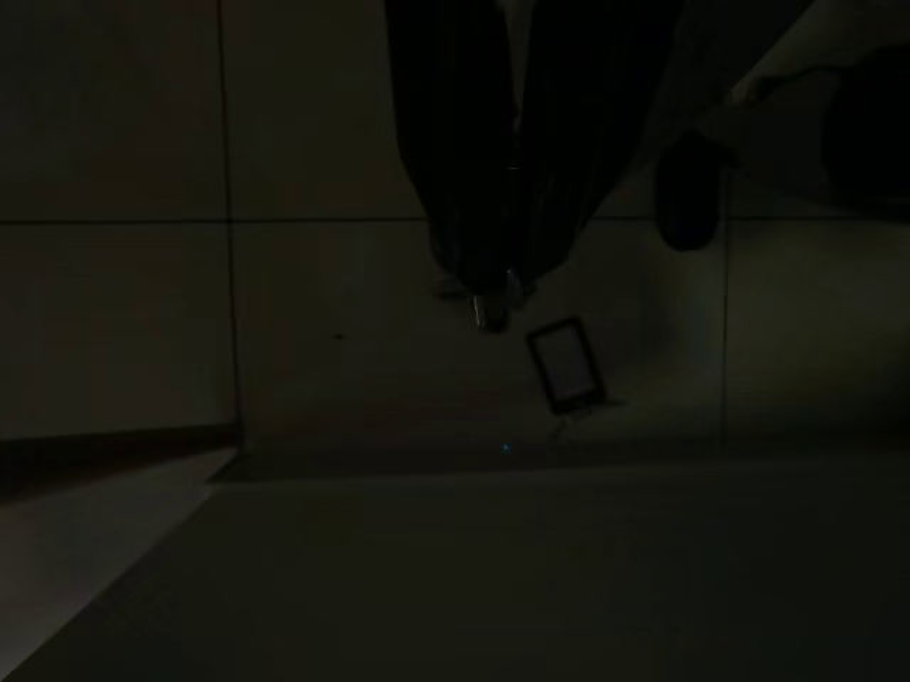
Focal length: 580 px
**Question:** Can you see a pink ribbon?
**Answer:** No

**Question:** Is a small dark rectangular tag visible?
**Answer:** Yes

